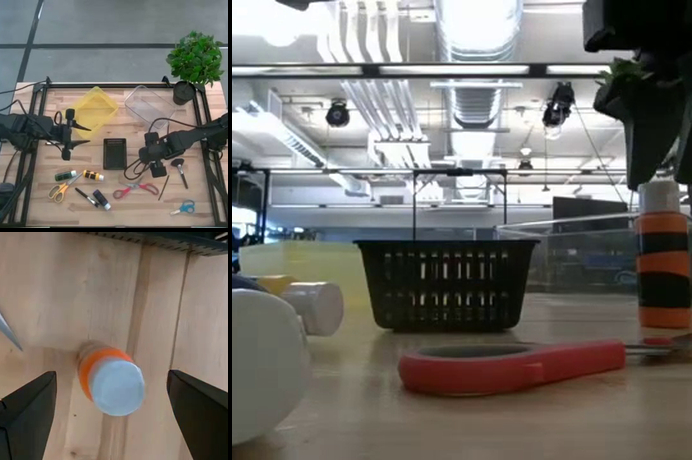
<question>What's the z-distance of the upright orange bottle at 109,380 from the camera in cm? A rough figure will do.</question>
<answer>11 cm</answer>
